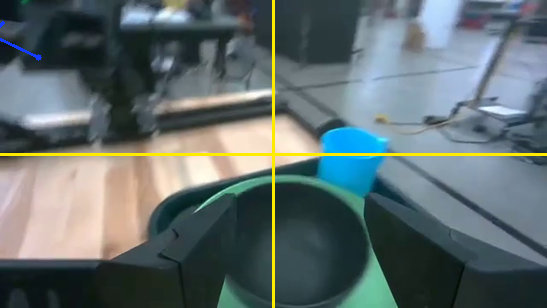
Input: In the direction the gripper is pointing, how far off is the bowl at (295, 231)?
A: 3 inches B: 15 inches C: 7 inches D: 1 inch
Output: C
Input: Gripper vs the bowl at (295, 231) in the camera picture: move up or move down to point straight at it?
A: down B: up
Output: A
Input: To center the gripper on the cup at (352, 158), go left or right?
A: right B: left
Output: A
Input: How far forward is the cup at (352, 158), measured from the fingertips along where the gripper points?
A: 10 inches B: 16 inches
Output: A
